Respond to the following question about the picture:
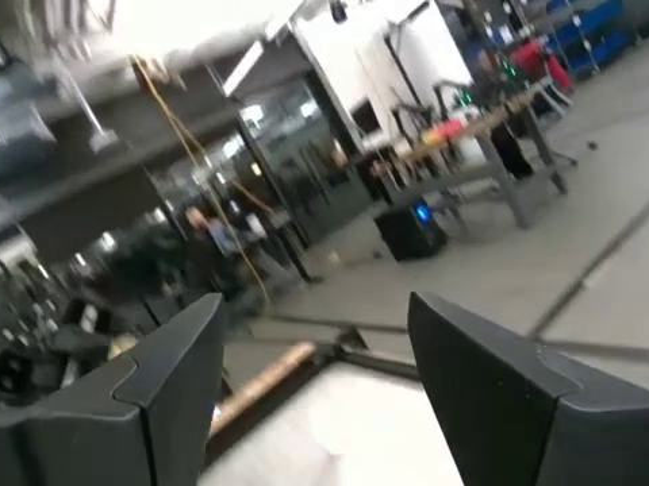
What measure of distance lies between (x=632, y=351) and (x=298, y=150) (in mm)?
3899

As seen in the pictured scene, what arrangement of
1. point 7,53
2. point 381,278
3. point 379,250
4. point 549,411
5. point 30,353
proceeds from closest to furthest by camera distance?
point 549,411
point 30,353
point 7,53
point 381,278
point 379,250

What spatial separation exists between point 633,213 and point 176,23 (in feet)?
13.236

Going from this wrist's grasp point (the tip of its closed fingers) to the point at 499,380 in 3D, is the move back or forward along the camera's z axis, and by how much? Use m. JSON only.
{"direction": "back", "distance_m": 0.035}

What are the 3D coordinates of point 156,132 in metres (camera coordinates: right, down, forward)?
(-1.730, -1.131, 4.359)

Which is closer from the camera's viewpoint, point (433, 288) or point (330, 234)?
point (433, 288)

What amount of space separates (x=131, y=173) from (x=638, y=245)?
13.182 ft

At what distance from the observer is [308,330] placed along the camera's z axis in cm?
370.6

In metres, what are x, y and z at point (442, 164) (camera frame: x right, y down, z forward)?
(1.004, -0.680, 3.878)

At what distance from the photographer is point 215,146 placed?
4653mm

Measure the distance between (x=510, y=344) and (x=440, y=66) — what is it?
15.360 feet

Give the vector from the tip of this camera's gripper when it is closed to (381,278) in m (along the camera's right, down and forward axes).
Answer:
(0.510, 0.308, 3.962)

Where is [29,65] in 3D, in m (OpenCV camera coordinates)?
(-2.179, -1.314, 3.023)

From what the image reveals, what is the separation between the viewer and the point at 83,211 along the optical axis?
3920mm

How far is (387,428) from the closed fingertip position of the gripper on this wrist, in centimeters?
47.7

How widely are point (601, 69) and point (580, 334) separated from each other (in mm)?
5113

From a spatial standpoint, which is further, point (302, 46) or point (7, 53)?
point (302, 46)

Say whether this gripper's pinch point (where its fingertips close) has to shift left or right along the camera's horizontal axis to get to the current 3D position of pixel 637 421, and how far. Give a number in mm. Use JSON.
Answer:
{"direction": "right", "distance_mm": 34}

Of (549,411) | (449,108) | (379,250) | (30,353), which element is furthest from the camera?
(379,250)

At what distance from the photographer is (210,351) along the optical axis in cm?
8.6

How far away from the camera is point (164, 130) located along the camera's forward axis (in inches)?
173.51

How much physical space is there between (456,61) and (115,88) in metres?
3.355

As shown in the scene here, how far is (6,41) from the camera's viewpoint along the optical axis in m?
2.904

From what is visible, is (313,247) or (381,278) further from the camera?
(313,247)

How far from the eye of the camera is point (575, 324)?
82.19 inches

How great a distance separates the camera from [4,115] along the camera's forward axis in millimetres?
3190

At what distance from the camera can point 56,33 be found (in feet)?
10.323
